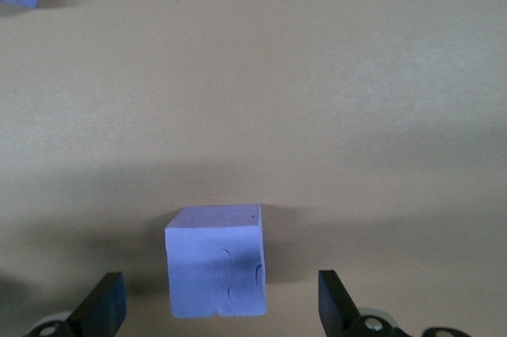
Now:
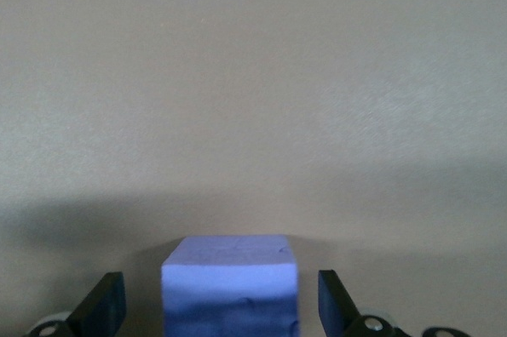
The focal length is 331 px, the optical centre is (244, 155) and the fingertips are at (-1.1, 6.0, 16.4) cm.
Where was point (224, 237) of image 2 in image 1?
[213, 206]
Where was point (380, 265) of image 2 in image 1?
[336, 227]
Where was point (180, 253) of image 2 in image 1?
[178, 219]
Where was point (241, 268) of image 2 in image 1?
[220, 229]
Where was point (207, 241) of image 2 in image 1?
[200, 210]
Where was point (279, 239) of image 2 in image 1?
[254, 207]
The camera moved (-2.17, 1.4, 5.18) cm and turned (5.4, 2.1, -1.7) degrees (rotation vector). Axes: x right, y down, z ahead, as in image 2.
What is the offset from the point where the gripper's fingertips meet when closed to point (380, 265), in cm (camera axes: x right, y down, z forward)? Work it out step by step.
In image 1: (336, 227)
Lens distortion: small
With the camera's turn undone = (336, 227) rotated by (-5.4, -2.1, 1.7) degrees = (323, 262)
Disparity in x = 323 − 380 = -57 px
Pixels from centre = 323 − 244 = 79 px
Depth = (focal length × move right − pixels from centre × move ahead) / disparity = (331 × (-2.17) − 79 × 5.18) / (-57) = (-718.27 − 409.22) / (-57) = -1127.49 / (-57) = 19.8 cm
Right of the camera = (x − centre x) × depth / focal length = (380 − 244) × 19.8 / 331 = 8.1 cm
Down from the camera = (y − centre y) × depth / focal length = (265 − 155) × 19.8 / 331 = 6.6 cm
Offset = (right, down, depth) − fingertips = (8.1, 6.6, 19.8) − (-1.1, 6.0, 16.4) = (9.2, 0.6, 3.4) cm
Is that point where the fingertips would close? no
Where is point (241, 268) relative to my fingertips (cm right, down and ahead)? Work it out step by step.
In image 1: (220, 229)
Lens distortion: small
With the camera's turn undone = (220, 229) rotated by (-5.4, -2.1, 1.7) degrees = (204, 262)
Disparity in x = 204 − 241 = -37 px
Pixels from centre = 204 − 244 = -40 px
Depth = (focal length × move right − pixels from centre × move ahead) / disparity = (331 × (-2.17) − (-40) × 5.18) / (-37) = (-718.27 − (-207.2)) / (-37) = -511.07 / (-37) = 13.8 cm
Right of the camera = (x − centre x) × depth / focal length = (241 − 244) × 13.8 / 331 = -0.1 cm
Down from the camera = (y − centre y) × depth / focal length = (268 − 155) × 13.8 / 331 = 4.7 cm
Offset = (right, down, depth) − fingertips = (-0.1, 4.7, 13.8) − (-1.1, 6.0, 16.4) = (1.0, -1.3, -2.6) cm
Is that point where the fingertips would close? maybe
